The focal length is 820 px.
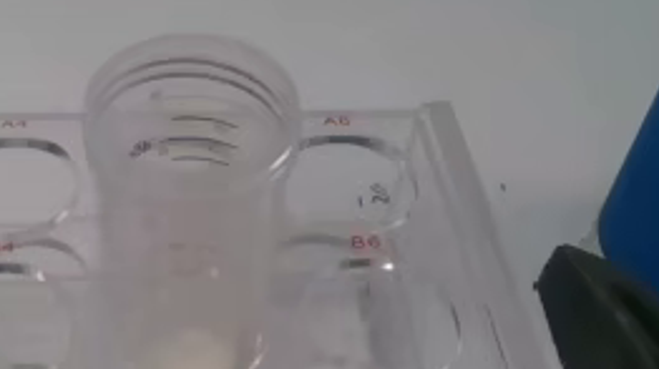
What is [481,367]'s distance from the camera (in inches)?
6.44

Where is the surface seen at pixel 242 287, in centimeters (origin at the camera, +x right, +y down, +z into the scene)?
(-1.5, 1.8, 14.3)

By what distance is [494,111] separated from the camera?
315 millimetres

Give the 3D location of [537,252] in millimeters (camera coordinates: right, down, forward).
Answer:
(63, 22, 272)

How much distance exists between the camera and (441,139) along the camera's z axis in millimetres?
196

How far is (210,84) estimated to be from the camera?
0.13 meters

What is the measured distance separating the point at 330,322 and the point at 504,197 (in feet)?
0.34

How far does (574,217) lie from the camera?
28.6cm

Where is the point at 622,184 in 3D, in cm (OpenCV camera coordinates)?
(8.2, 0.1, 25.7)

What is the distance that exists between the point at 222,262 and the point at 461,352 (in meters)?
0.06

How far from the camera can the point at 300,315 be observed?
19.9 cm

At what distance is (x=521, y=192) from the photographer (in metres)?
0.29

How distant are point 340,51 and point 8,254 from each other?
185 millimetres

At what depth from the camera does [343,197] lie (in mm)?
191

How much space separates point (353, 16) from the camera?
13.41 inches

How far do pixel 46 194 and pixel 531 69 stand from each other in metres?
0.19

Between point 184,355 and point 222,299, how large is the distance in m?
0.02

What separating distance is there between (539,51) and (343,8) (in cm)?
7.6
